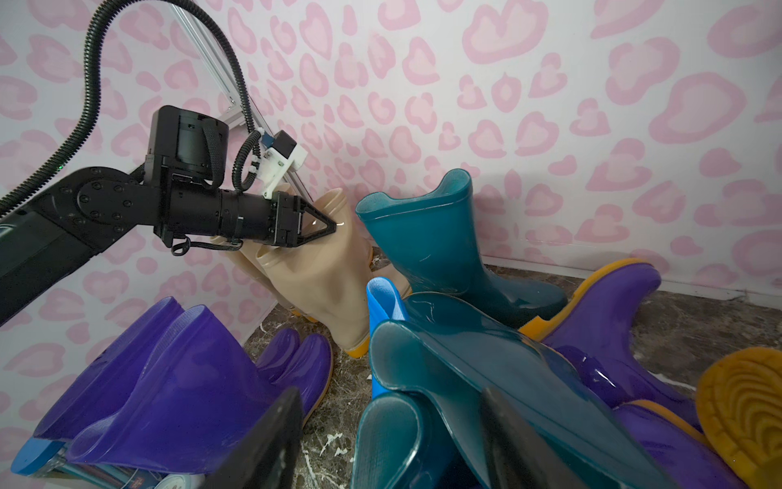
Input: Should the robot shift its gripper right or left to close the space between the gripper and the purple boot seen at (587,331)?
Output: right
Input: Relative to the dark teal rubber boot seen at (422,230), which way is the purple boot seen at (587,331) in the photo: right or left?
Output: right
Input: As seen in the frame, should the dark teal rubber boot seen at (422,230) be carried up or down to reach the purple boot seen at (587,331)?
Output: down
